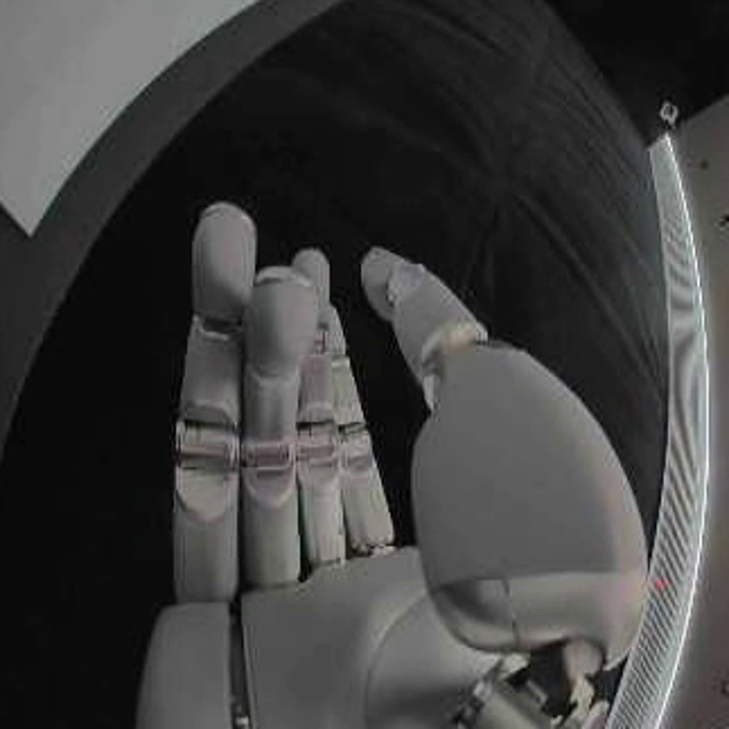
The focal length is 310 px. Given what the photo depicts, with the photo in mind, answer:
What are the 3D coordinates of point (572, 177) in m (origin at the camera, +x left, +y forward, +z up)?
(-0.870, 1.011, 0.656)

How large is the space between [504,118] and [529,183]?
9.13 inches

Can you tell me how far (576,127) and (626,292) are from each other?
733 millimetres

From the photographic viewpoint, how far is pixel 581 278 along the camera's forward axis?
907 mm

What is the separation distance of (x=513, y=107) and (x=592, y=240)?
1.772 feet

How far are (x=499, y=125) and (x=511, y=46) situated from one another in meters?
0.624

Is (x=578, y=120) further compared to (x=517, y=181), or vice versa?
(x=578, y=120)

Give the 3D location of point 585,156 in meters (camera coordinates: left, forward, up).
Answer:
(-1.059, 1.104, 0.834)

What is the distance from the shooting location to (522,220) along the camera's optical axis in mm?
832

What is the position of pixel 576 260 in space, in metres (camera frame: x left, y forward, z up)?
(-0.767, 0.913, 0.313)

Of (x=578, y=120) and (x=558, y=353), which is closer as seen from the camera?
(x=558, y=353)

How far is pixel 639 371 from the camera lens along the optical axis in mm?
995

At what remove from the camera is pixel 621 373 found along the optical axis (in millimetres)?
928

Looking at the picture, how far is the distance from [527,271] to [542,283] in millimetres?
73

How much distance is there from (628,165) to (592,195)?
0.891 m

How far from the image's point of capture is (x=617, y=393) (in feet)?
2.932

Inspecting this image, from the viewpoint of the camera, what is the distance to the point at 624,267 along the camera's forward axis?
3.507 feet

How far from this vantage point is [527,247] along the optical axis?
0.818 meters

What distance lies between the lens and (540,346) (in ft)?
2.527

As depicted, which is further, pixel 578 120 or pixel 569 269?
pixel 578 120

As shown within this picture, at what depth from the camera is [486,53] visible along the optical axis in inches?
37.41
